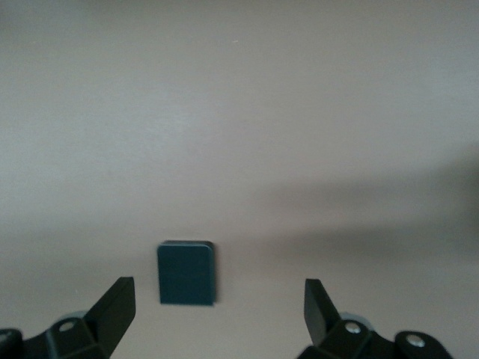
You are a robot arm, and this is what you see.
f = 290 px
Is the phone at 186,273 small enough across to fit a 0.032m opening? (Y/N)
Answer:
N
